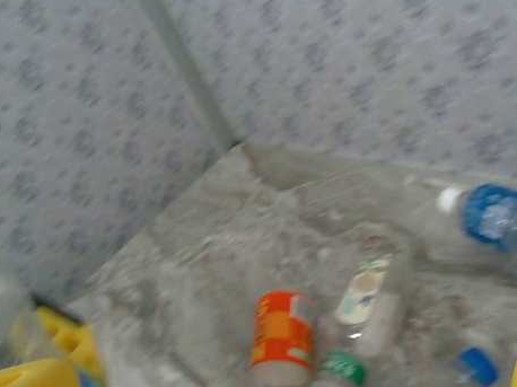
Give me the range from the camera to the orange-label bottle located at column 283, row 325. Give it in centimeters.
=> Along the camera's viewing axis, the orange-label bottle located at column 283, row 325 is 42.3 cm out.
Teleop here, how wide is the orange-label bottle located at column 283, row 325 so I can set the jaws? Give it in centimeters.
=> The real-world width of the orange-label bottle located at column 283, row 325 is close to 5.6 cm.
